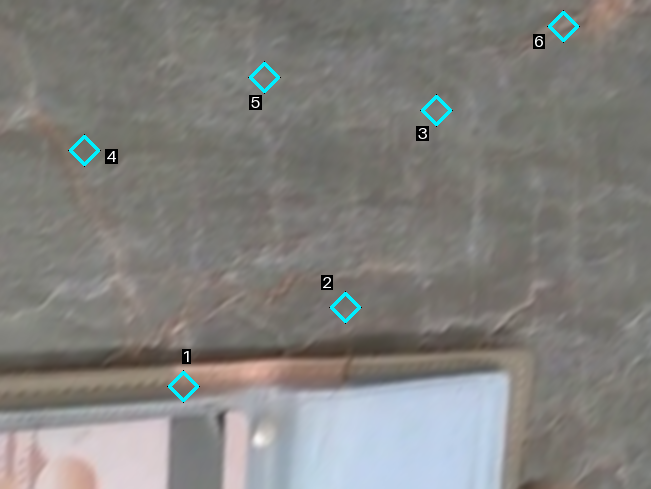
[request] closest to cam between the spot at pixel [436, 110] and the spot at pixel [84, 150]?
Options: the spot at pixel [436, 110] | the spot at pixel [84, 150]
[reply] the spot at pixel [84, 150]
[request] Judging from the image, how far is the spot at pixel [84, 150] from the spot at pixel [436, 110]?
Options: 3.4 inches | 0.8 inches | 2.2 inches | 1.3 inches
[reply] 3.4 inches
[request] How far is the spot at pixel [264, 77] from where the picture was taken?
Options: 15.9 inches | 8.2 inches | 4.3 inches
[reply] 8.2 inches
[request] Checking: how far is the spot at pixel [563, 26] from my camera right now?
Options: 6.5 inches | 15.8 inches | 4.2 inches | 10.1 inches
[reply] 10.1 inches
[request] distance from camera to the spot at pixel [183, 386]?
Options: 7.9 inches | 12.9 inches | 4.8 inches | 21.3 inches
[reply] 7.9 inches
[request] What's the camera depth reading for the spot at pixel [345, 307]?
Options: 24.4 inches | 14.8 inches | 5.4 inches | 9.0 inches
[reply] 9.0 inches
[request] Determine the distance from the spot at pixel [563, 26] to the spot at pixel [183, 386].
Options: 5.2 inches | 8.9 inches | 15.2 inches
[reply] 5.2 inches
